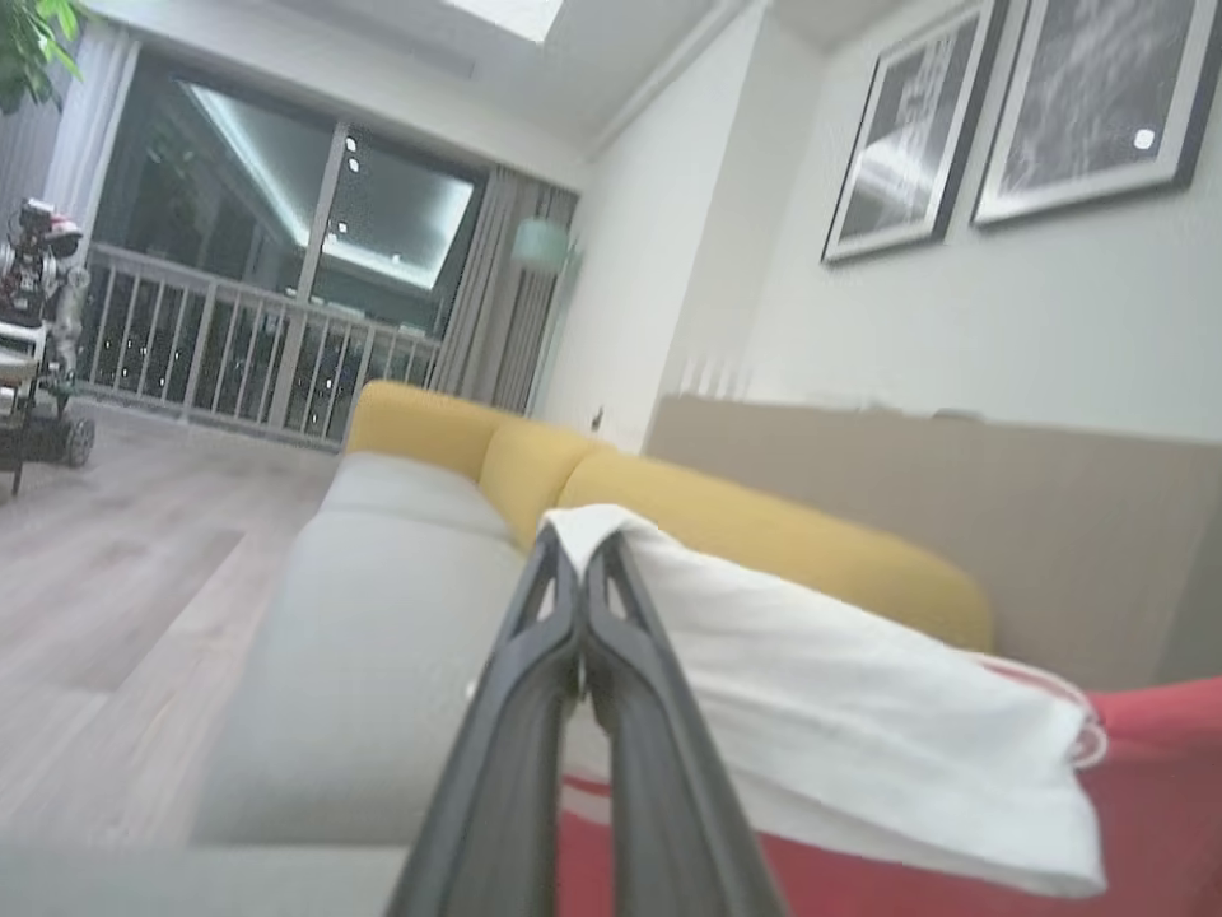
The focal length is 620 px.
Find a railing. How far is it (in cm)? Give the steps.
Position in the image: (205, 348)
Edge pixels: (231, 425), (267, 291)
Apparent size = √((267 - 231)² + (425 - 291)²) = 139 px
Actual size ≈ 83.0 cm
Depth = focal length × actual size / apparent size = 620 × 83.0 / 139 = 370.2 cm
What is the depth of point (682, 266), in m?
2.134
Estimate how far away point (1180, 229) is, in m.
0.956
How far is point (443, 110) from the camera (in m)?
3.494
